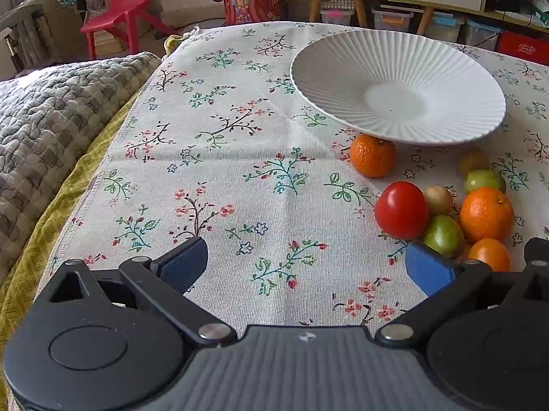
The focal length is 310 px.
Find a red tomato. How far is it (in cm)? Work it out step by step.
Position in the image: (402, 209)
Opposite edges: (388, 234), (418, 188)
Apparent span = √((418 - 388)² + (234 - 188)²) = 55 px
True span ≈ 3.6 cm
Distance from the camera = focal length × true span / apparent span = 310 × 3.6 / 55 = 20.3 cm
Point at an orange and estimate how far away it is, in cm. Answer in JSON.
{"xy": [487, 213], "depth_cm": 17.9}
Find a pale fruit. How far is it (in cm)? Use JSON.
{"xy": [439, 198], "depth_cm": 19.9}
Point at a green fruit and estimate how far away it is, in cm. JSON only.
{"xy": [444, 235], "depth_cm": 17.9}
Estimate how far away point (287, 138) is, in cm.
27.0
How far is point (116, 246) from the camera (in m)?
0.196
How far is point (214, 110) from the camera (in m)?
0.303
